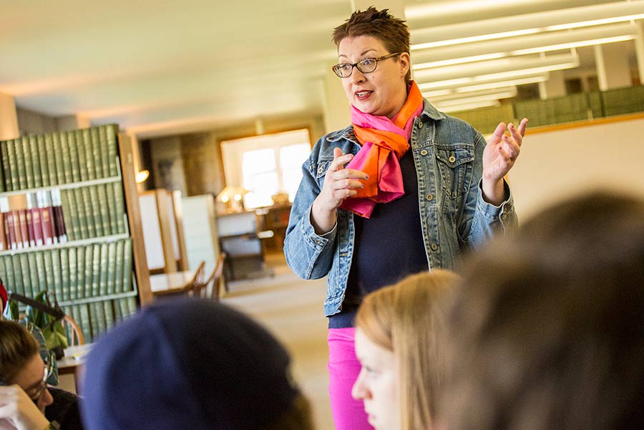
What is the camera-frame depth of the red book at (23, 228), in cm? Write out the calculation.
Edge pixels: (22, 209), (25, 247)
True size parallel to the image plane ≈ 29.8 cm
Apparent size = √((25 − 22)² + (247 − 209)²) = 38 px
Focal length ≈ 780 px
Distance = focal length × true size / apparent size = 780 × 29.8 / 38 = 611.7 cm
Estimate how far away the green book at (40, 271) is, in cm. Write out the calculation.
Edge pixels: (38, 251), (43, 290)
True size parallel to the image plane ≈ 31.4 cm
Apparent size = √((43 − 38)² + (290 − 251)²) = 39 px
Distance = focal length × true size / apparent size = 780 × 31.4 / 39 = 628.0 cm
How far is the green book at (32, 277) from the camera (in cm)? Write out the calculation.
Edge pixels: (29, 252), (34, 296)
True size parallel to the image plane ≈ 34.7 cm
Apparent size = √((34 − 29)² + (296 − 252)²) = 44 px
Distance = focal length × true size / apparent size = 780 × 34.7 / 44 = 615.1 cm
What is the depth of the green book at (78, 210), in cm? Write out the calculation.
Edge pixels: (74, 188), (82, 238)
True size parallel to the image plane ≈ 39.7 cm
Apparent size = √((82 − 74)² + (238 − 188)²) = 51 px
Distance = focal length × true size / apparent size = 780 × 39.7 / 51 = 607.2 cm
